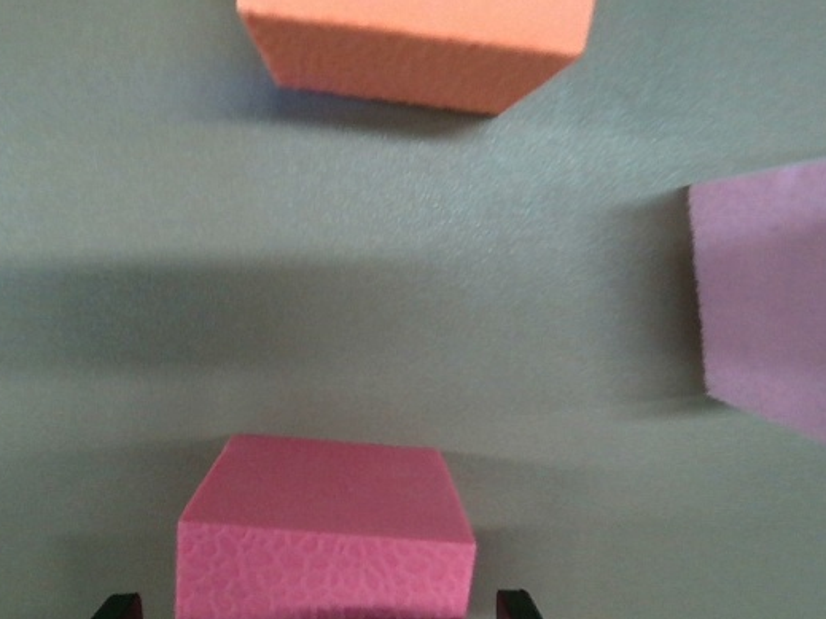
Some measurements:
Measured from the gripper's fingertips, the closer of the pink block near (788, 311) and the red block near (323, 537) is the red block.
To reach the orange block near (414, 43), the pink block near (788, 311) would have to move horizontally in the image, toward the left.
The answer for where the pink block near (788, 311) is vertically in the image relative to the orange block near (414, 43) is down.
